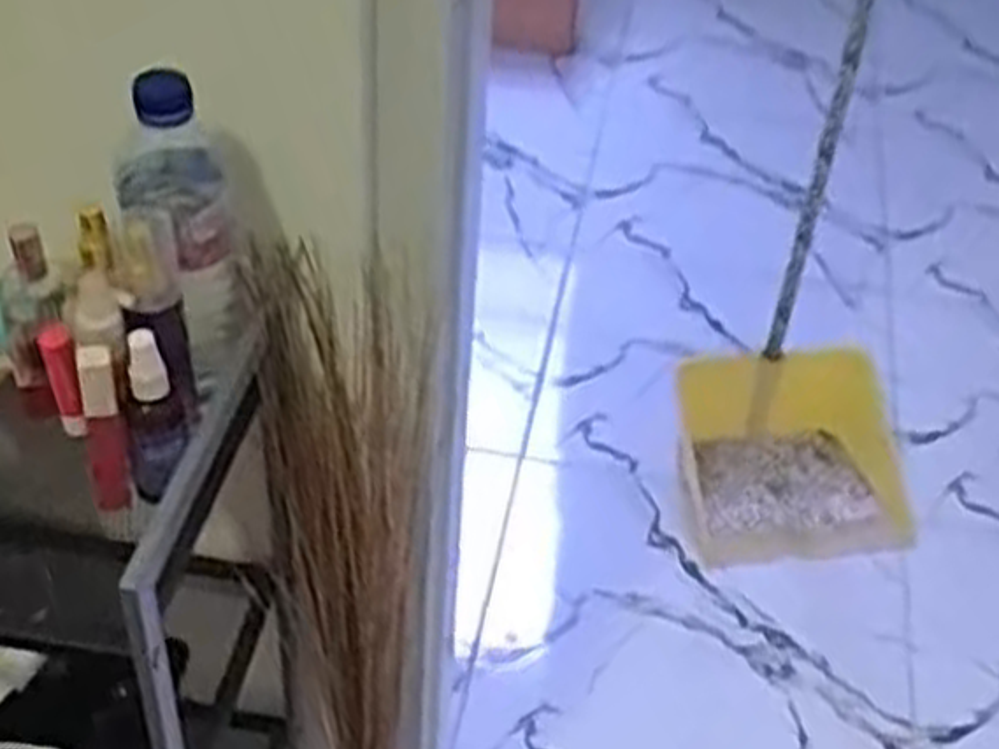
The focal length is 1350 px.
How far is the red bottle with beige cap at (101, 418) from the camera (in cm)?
76.9
